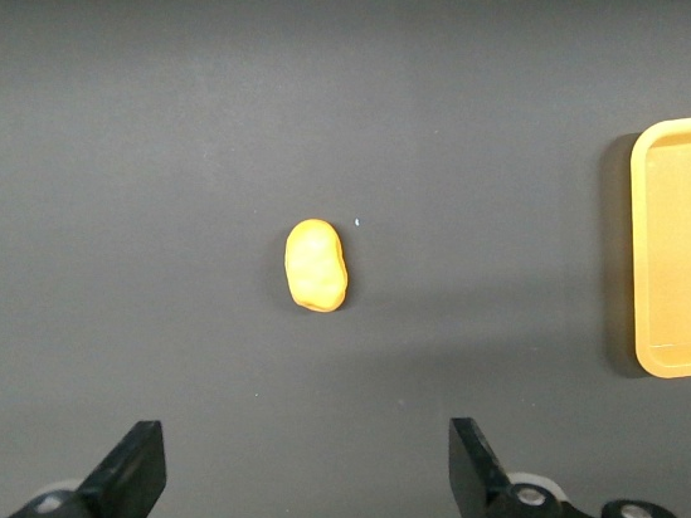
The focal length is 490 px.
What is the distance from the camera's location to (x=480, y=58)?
0.492 metres

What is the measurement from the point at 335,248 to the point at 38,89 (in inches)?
13.51

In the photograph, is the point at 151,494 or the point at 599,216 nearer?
the point at 151,494

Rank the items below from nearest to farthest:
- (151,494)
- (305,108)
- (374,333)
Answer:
(151,494), (305,108), (374,333)

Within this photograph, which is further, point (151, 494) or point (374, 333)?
point (374, 333)

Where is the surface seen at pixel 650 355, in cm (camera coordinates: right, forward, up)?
(32.2, 51.4, -10.2)

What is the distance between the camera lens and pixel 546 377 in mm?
537

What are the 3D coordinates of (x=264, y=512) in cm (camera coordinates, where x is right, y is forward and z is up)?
(-9.3, 55.5, -29.3)

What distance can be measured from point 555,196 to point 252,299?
1.106 feet

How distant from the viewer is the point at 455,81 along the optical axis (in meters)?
0.494

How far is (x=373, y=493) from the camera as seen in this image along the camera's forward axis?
553mm

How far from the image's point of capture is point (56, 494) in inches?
4.21

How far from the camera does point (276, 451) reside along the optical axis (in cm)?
54.5

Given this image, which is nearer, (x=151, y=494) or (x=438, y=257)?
(x=151, y=494)

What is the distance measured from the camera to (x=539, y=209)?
0.512 m

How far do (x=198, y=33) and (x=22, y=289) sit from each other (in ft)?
1.082

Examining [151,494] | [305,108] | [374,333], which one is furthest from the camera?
[374,333]

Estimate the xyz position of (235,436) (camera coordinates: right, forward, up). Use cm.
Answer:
(-12.3, 54.2, -20.0)

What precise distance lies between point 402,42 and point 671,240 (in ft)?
1.141

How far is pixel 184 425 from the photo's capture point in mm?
540

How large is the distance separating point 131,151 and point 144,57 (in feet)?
0.311

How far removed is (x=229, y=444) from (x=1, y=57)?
47.0cm

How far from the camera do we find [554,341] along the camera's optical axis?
531mm
